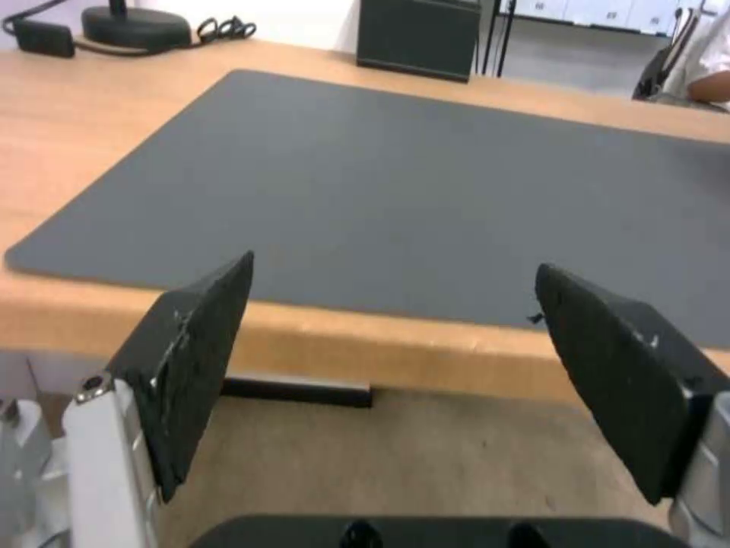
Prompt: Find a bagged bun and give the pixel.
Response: no bagged bun in this image

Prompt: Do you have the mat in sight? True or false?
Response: true

